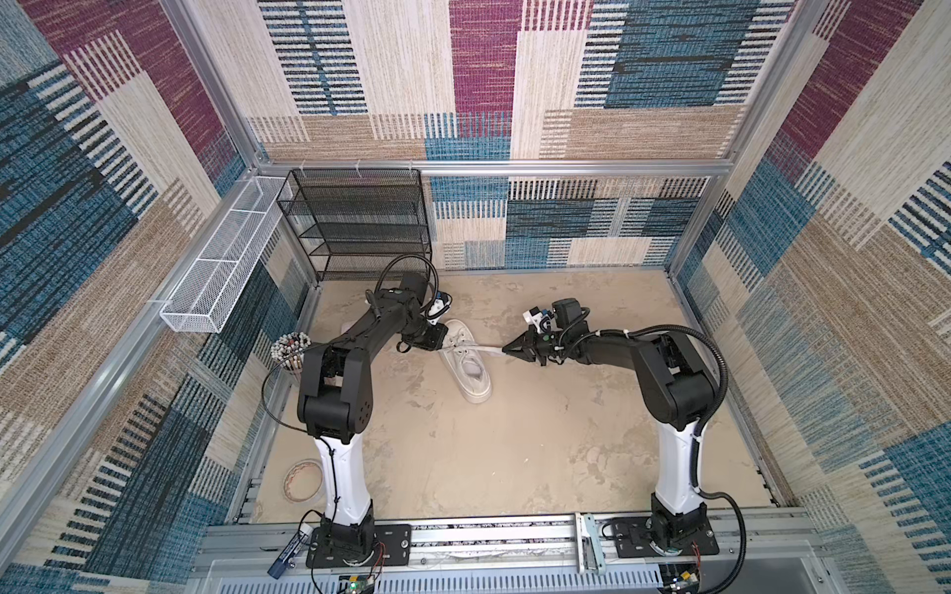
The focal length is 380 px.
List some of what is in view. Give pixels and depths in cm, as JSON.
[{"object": "white wire mesh tray", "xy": [218, 276], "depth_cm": 75.0}, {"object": "aluminium base rail", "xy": [557, 555], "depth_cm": 74.0}, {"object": "clear tape roll", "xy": [304, 477], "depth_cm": 83.1}, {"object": "black mesh shelf rack", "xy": [353, 225], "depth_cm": 111.9}]
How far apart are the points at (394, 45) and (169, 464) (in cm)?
90.9
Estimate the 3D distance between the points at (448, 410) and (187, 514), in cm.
54.8
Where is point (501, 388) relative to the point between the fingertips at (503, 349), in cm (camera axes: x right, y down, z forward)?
-0.6, 10.2, -0.1
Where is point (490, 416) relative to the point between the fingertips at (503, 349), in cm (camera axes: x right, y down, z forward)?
-3.6, 16.2, -4.1
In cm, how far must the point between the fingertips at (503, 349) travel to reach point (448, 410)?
20.8
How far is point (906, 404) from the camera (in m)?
0.586
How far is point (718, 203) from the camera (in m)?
1.033
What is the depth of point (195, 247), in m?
0.739
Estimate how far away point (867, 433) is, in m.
0.648
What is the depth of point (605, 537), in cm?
74.7
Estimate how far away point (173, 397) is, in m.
0.698
